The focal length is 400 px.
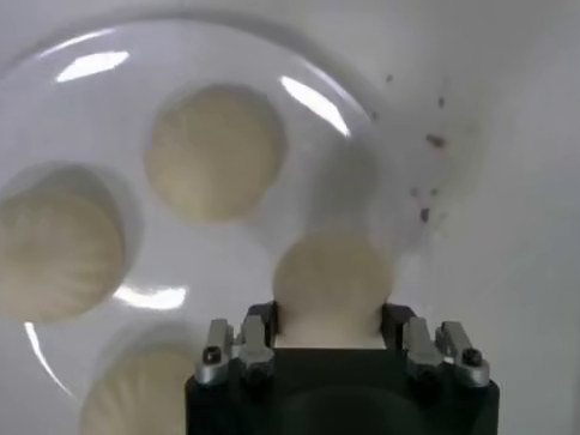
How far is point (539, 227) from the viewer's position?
0.29m

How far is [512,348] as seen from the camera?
11.61 inches

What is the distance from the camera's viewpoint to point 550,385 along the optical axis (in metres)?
0.30

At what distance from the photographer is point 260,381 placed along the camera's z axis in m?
0.15

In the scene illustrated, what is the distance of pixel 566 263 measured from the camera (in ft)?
0.97

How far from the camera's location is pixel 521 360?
11.66 inches

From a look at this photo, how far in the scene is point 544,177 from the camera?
0.955ft
